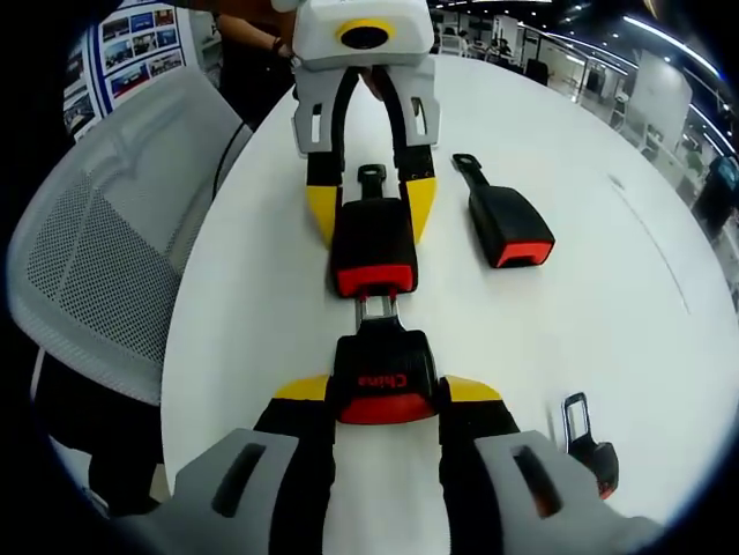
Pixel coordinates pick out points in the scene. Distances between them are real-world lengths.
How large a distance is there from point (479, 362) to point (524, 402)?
39mm

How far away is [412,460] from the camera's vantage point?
9.4cm

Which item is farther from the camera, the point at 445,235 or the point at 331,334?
the point at 445,235

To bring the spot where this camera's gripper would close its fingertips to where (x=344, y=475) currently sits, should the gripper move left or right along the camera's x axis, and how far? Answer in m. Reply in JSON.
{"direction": "left", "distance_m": 0.020}

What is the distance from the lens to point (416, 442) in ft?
0.328

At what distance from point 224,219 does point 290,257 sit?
0.321ft

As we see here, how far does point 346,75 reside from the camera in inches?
4.56

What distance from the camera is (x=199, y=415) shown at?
10.2 cm

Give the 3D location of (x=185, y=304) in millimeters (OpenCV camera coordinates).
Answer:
(-150, 26, 147)

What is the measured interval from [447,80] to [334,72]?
0.592 meters

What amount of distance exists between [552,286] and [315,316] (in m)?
0.167

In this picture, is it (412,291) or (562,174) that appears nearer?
(412,291)

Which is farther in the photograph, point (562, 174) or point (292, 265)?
point (562, 174)

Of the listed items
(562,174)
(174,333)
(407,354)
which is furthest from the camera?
(562,174)

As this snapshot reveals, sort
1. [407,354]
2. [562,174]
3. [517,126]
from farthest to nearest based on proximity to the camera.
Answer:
[517,126] → [562,174] → [407,354]

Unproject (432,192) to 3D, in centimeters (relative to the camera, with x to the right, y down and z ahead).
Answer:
(3.7, -5.3, 15.4)

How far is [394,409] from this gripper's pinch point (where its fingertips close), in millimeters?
30

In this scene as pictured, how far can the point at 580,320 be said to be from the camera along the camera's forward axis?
12.9 cm

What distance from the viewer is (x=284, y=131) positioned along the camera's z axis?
30.7 centimetres

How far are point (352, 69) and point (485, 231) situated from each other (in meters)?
0.143

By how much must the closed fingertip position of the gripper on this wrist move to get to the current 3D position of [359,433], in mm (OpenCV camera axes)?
(-12, 20, -22)

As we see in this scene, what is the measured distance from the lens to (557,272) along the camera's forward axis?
6.02 inches

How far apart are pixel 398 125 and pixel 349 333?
0.135 meters

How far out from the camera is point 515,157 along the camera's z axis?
0.250 metres

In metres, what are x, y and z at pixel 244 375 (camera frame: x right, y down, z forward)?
(-0.079, 0.062, 0.121)

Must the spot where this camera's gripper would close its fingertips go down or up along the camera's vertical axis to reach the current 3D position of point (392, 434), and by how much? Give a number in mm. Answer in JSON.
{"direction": "down", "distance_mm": 20}

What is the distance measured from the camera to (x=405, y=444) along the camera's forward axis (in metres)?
0.100
